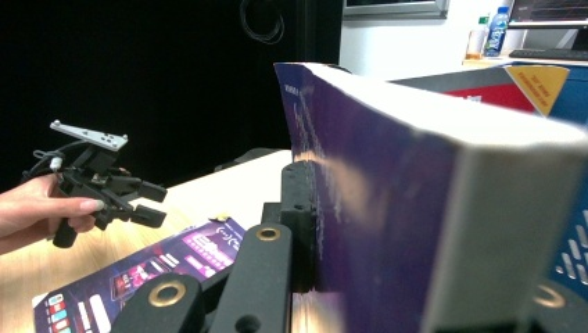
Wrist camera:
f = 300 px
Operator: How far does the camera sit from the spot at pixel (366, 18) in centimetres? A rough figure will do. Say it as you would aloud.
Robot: One hundred sixty-four centimetres.
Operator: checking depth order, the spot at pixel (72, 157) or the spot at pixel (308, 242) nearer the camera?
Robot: The spot at pixel (308, 242).
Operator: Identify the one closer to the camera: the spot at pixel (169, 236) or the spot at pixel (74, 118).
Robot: The spot at pixel (169, 236).
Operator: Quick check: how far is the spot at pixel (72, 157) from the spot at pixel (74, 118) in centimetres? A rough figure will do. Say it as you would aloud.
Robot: One hundred eight centimetres.
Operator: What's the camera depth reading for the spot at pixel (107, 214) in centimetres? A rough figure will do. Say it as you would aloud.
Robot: Thirty-six centimetres.
